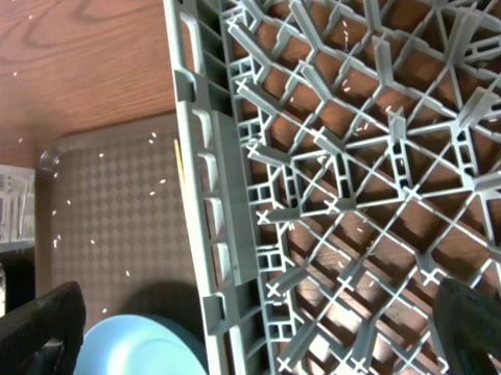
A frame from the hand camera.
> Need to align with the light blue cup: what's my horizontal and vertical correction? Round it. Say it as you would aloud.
Left: fifteen centimetres, down: twenty-six centimetres.
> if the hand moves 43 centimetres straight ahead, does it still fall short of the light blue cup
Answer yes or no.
No.
